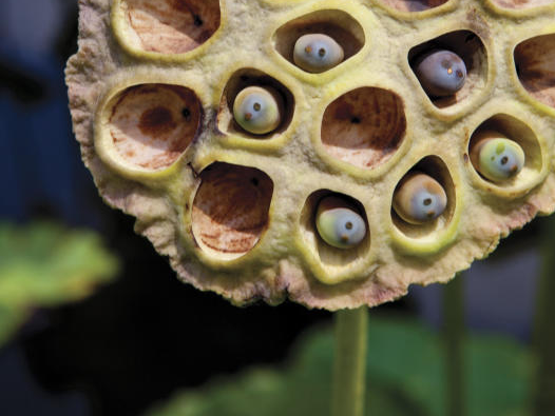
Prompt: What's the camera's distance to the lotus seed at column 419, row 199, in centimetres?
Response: 25.0

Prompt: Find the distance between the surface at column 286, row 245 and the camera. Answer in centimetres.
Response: 25.0

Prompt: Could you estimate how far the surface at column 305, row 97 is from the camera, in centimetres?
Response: 25.0

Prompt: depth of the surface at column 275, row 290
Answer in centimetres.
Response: 25.1

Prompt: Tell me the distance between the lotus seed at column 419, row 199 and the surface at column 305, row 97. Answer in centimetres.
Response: 3.1

